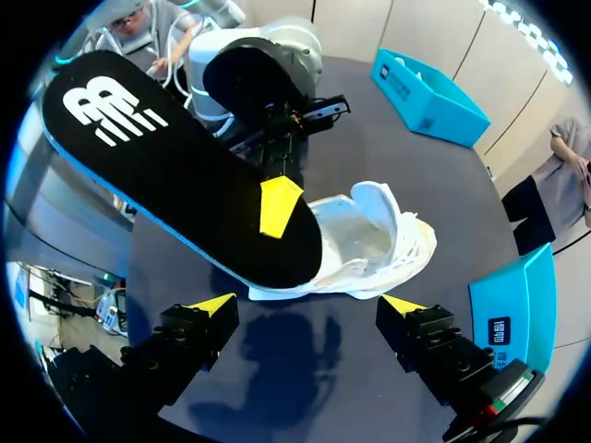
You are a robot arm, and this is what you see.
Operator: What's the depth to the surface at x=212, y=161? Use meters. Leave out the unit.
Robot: 0.09
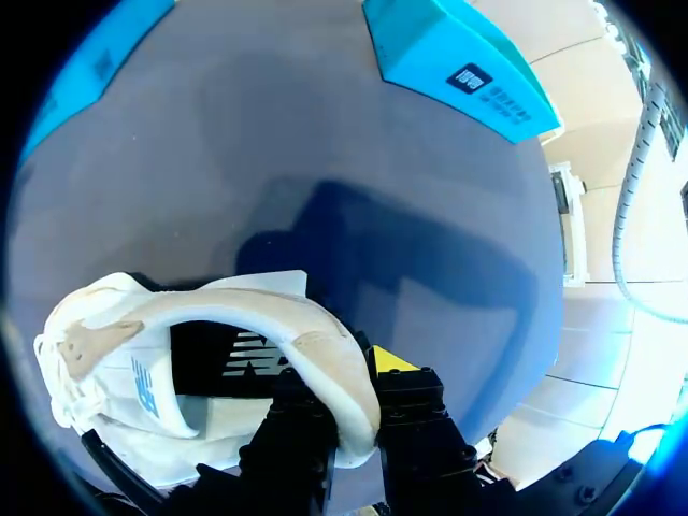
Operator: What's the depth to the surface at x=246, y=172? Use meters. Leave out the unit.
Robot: 0.17
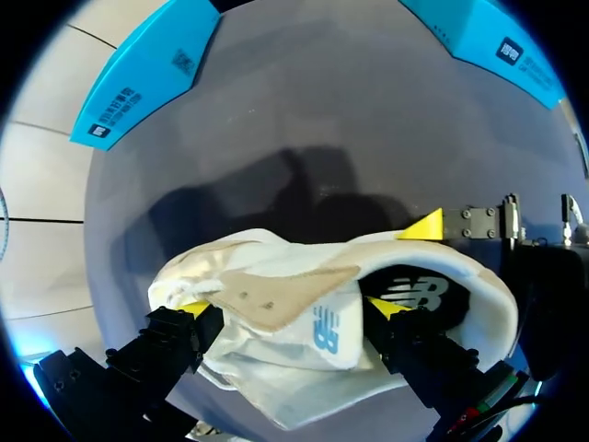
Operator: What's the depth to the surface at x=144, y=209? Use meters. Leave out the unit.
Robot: 0.24
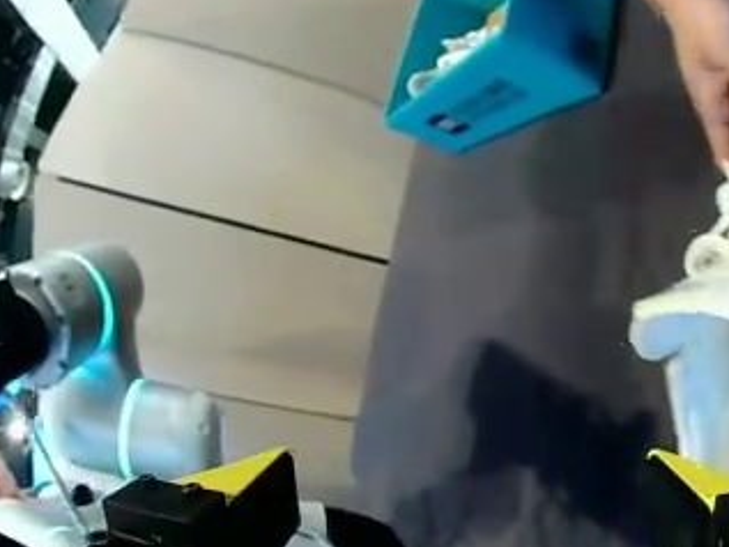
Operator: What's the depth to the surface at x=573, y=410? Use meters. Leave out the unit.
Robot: 0.41
